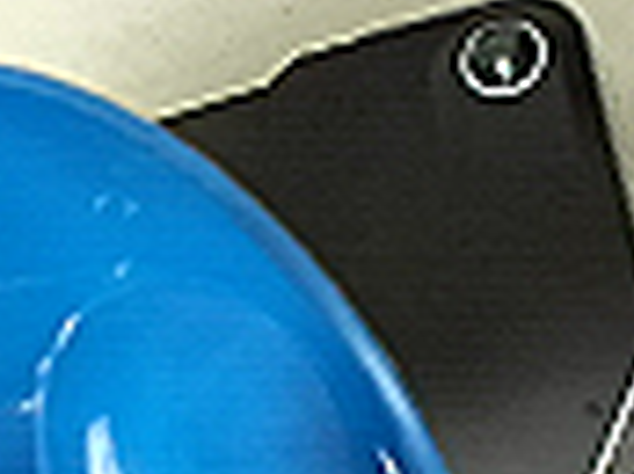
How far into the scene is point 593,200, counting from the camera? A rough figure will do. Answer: Point 593,200 sits about 41 cm away.
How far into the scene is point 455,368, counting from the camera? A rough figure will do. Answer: Point 455,368 sits about 41 cm away.
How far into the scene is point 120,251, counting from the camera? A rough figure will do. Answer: Point 120,251 sits about 17 cm away.
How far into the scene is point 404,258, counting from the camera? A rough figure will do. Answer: Point 404,258 sits about 44 cm away.
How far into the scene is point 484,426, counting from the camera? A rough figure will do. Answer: Point 484,426 sits about 40 cm away.
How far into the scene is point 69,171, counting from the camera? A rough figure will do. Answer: Point 69,171 sits about 15 cm away.
